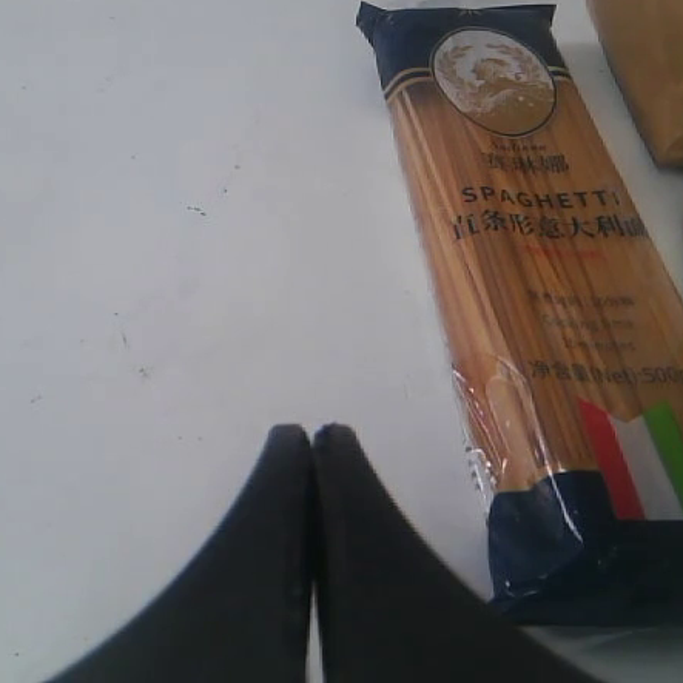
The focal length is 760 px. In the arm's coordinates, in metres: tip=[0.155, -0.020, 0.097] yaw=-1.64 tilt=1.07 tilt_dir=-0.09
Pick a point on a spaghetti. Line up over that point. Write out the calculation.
Spaghetti: pixel (534, 281)
Where the gripper would land: (289, 672)
Offset right in the picture ~ 0.069 m
Offset up in the picture ~ 0.092 m
Picture right, in the arm's axes = (cos(yaw), sin(yaw)) = (cos(-1.64), sin(-1.64)) = (-0.069, -0.998)
Picture up, in the arm's axes = (-sin(yaw), cos(yaw)) = (0.998, -0.069)
Move = offset right * picture right + offset up * picture up = 0.069 * (-0.069, -0.998) + 0.092 * (0.998, -0.069) = (0.087, -0.075) m
New position = tip + move = (0.155, -0.020) + (0.087, -0.075) = (0.242, -0.095) m
Distance to move = sqrt(0.087**2 + (-0.075)**2) = 0.115 m
Lined up before moving (within 0.02 m)? 0.115 >= 0.02, so no
